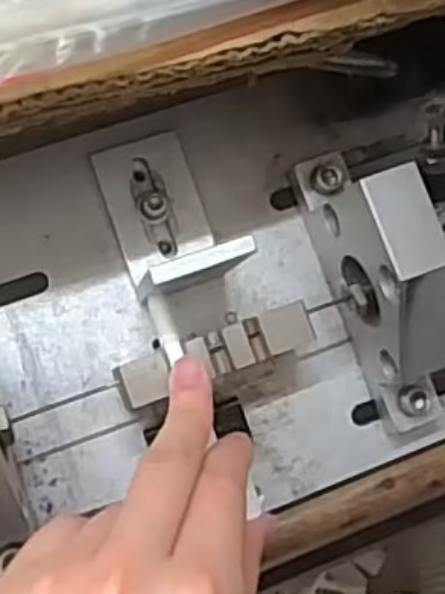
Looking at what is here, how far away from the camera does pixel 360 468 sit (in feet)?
1.108

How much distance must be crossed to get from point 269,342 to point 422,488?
96mm

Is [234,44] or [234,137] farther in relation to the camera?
[234,137]

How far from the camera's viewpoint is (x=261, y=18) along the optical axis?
10.07 inches

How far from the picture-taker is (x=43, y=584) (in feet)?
0.719

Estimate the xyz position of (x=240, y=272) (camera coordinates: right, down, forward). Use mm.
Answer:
(7, -10, 336)

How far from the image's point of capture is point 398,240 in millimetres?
274

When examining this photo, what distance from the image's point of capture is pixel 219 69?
254mm

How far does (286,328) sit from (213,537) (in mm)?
94

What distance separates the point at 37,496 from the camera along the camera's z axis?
314 mm

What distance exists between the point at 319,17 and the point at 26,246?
0.457ft

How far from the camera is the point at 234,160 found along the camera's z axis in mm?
341

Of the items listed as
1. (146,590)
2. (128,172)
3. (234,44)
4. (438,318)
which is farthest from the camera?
(128,172)

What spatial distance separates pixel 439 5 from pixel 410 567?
420mm

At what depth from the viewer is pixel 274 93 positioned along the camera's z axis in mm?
344

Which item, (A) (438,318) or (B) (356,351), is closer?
(A) (438,318)

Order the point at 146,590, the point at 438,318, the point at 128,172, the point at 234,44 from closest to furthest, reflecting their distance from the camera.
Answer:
the point at 146,590
the point at 234,44
the point at 438,318
the point at 128,172

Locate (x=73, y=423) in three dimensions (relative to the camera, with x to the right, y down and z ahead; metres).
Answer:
(-0.056, 0.046, 0.319)

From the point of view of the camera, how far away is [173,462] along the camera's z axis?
250 mm

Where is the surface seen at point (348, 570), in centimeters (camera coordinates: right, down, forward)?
(8.5, 18.5, 59.7)

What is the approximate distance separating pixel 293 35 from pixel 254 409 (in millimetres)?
144

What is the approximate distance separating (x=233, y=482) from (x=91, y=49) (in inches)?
5.10
